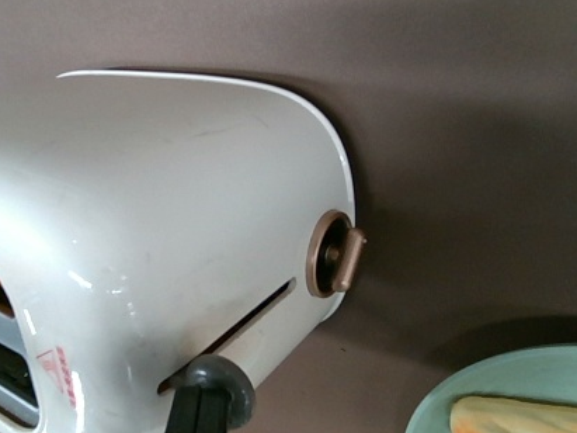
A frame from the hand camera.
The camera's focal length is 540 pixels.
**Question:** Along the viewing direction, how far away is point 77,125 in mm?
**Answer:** 197 millimetres

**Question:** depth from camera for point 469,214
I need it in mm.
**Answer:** 251 millimetres

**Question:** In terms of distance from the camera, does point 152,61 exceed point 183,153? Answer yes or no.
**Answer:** Yes

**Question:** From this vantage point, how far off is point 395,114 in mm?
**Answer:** 252 millimetres

